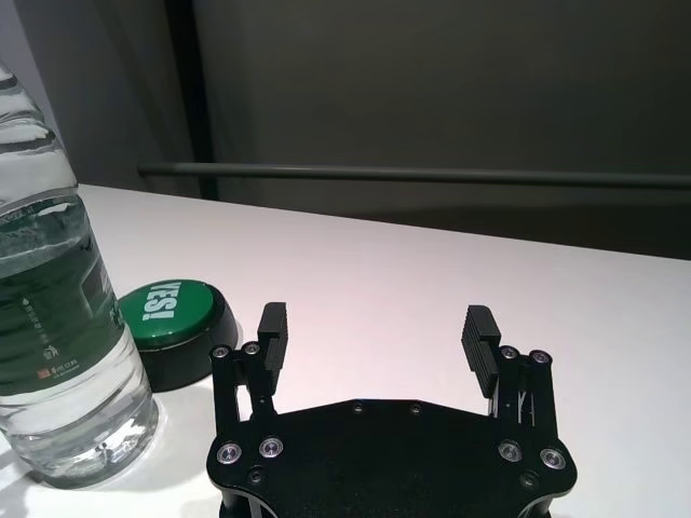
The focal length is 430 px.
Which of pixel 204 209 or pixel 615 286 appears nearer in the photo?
pixel 615 286

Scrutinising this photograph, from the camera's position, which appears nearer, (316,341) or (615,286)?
(316,341)

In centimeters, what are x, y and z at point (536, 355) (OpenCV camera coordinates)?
(6.6, 3.2, 14.9)

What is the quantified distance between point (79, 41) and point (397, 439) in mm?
749

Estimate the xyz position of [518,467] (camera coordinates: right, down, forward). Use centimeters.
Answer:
(4.1, 4.9, 10.1)

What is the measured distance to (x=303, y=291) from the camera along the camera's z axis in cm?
35.6

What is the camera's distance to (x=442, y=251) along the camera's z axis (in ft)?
1.351

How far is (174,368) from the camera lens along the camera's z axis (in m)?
0.246

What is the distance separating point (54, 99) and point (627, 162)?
970 millimetres

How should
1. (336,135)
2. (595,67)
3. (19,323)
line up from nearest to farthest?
1. (19,323)
2. (595,67)
3. (336,135)

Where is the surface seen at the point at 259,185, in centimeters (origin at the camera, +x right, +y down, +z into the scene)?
(-20.5, -18.3, 98.9)

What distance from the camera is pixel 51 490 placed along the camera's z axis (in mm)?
200

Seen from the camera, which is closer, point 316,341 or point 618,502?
point 618,502

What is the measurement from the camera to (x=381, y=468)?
3.98 inches

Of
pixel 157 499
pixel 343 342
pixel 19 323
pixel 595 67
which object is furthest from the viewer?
pixel 595 67

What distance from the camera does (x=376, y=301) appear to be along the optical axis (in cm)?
34.1

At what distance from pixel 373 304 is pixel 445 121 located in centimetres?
62.1

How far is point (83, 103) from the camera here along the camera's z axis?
0.635 metres

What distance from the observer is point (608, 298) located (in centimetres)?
34.8

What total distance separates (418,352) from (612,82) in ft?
2.396

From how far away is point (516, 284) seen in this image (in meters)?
0.364

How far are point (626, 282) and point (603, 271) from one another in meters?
0.021

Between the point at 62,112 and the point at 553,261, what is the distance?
659mm
